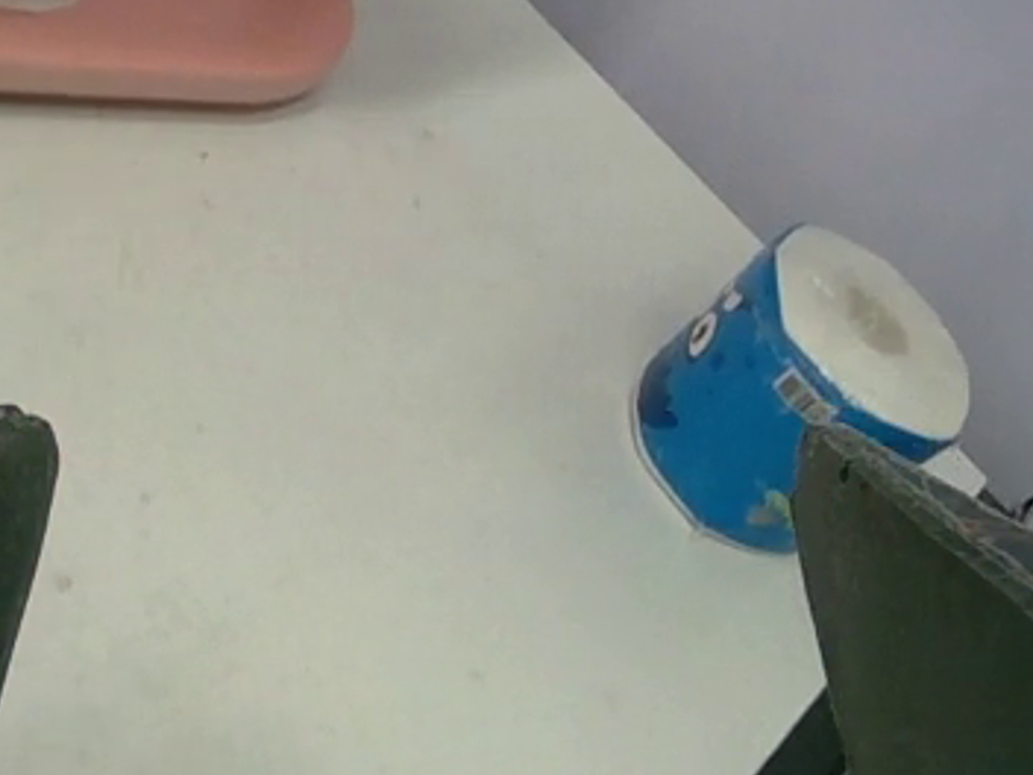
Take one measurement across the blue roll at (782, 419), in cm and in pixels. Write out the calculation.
Actual size ≈ 14.0 cm
Opposite edges: (688, 515), (914, 288)
Size in the image = √((914 − 688)² + (515 − 288)²) = 320 px
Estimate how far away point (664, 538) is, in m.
0.539
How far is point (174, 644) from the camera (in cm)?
39.6
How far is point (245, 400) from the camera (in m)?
0.475
